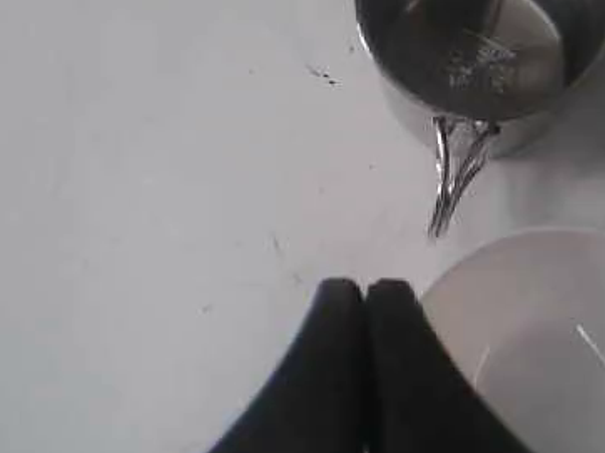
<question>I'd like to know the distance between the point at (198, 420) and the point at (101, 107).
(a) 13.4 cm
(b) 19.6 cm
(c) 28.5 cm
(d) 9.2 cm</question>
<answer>(a) 13.4 cm</answer>
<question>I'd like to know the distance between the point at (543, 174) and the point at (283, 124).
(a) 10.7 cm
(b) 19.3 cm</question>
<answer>(a) 10.7 cm</answer>
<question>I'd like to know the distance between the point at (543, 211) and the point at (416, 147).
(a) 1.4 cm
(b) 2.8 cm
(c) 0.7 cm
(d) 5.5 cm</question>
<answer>(d) 5.5 cm</answer>
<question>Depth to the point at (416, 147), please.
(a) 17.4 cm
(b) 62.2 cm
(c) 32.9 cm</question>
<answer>(c) 32.9 cm</answer>
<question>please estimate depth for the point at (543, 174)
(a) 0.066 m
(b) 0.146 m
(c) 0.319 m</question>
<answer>(c) 0.319 m</answer>
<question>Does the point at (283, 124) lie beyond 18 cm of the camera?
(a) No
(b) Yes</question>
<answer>(b) Yes</answer>
